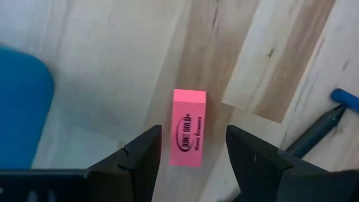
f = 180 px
Tell me how far the end effector's fingertips are from the dark pen at (317, 130). Use centimeters.
Answer:
7.9cm
tcp to the pink eraser at (189, 128) along the approach axis, how far
Use centimeters.
Answer:
0.5cm
What is the vertical displacement of the pink eraser at (189, 128) from the gripper axis in the end effector's frame in centimeters?
Answer:
up 0.1cm
